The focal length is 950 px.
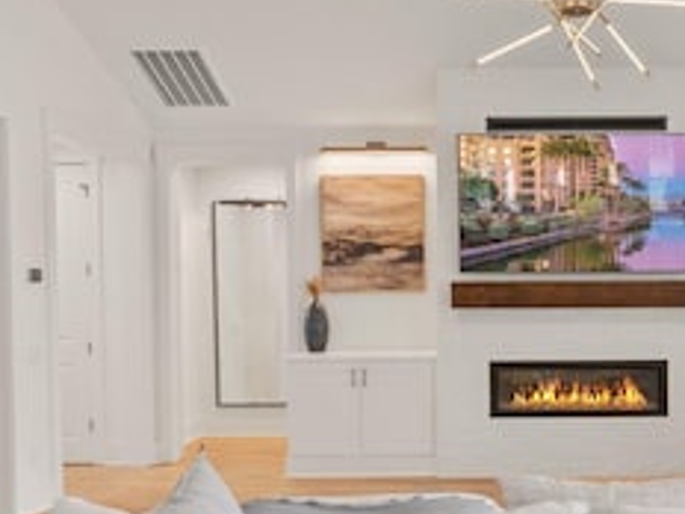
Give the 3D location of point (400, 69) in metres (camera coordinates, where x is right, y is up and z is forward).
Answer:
(0.44, 1.31, 6.87)

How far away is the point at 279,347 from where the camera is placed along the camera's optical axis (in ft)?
29.3

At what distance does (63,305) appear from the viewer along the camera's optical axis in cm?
809

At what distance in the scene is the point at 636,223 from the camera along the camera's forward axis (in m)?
6.32

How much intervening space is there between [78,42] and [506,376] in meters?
3.61

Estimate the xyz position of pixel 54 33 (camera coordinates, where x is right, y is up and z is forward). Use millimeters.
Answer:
(-1725, 1393, 6748)

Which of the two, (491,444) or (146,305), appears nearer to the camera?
(491,444)

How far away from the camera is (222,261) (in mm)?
9010

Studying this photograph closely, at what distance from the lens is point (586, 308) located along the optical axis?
6405mm

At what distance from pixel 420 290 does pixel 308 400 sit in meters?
1.22

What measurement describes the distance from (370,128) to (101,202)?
2098 mm

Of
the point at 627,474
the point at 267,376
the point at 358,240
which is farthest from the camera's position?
the point at 267,376

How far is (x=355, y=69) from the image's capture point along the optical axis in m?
6.96

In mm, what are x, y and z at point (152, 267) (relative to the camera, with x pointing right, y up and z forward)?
(-1375, -97, 7884)

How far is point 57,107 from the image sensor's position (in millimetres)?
6795

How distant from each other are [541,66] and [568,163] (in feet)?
2.33

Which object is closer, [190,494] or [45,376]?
[190,494]

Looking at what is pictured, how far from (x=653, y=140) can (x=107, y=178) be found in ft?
13.6

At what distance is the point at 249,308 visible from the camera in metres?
8.97

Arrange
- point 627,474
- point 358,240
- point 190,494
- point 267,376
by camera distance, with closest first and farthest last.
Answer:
point 190,494 < point 627,474 < point 358,240 < point 267,376

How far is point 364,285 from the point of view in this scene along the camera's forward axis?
748 cm

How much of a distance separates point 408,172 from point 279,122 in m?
1.05

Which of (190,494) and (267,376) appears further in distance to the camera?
(267,376)
